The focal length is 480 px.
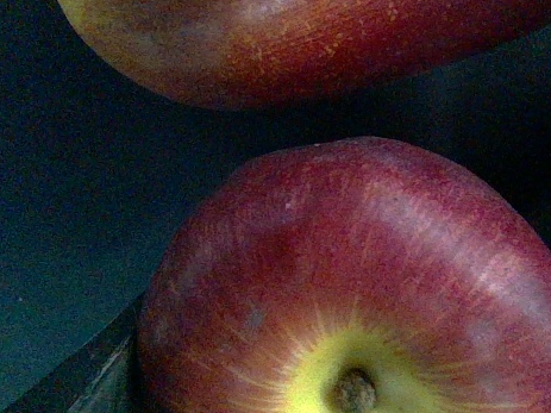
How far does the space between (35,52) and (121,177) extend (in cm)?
4.6

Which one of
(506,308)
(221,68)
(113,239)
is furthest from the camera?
(113,239)

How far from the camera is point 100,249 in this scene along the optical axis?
146mm

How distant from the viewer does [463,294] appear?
0.199 ft

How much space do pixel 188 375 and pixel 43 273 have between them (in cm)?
10.1

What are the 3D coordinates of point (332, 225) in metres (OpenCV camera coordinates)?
(0.008, 0.003, 0.063)

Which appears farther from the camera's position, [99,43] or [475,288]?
[99,43]

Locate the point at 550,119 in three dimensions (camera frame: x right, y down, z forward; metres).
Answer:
(0.075, -0.024, 0.124)

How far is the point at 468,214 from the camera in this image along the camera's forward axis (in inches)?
2.53

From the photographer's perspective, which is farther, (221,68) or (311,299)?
(221,68)

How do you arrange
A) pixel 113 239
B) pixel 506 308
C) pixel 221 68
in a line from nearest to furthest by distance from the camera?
pixel 506 308 → pixel 221 68 → pixel 113 239

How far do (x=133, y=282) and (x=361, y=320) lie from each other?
9.9 cm

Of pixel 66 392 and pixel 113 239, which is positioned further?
pixel 113 239

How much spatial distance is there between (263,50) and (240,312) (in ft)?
0.15

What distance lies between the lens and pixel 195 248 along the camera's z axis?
7.0 centimetres

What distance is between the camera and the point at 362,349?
0.213 feet

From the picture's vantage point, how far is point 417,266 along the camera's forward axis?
6.2cm

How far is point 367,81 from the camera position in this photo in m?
0.09

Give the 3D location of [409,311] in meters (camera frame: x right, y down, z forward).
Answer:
(0.018, 0.014, 0.062)

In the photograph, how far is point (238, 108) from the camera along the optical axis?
98 mm

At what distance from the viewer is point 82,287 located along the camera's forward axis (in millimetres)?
148

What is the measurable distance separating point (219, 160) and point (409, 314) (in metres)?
0.09
